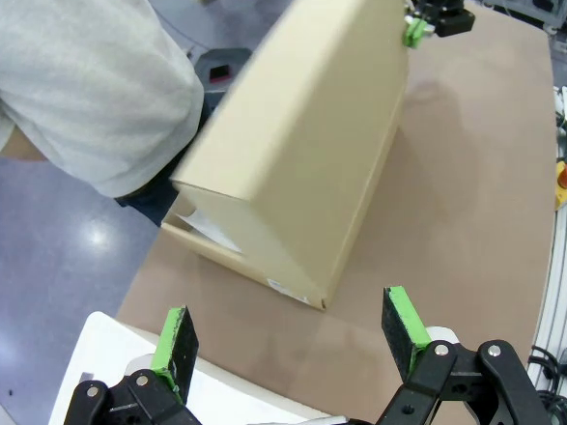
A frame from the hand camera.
Prompt: Estimate depth: point (500,120). (in inches) Round it. Return JSON.
Response: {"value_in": 21}

Prompt: What distance separates point (461,418) from point (35,165), in inches? Round it. Return JSON.
Response: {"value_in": 103}

Prompt: Would you say point (80,140) or point (387,127) is farther from the camera? Return JSON.
Response: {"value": "point (80,140)"}

Prompt: At what distance from the camera does point (461,418) appear, in inches? Round it. Return JSON.
Response: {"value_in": 15}

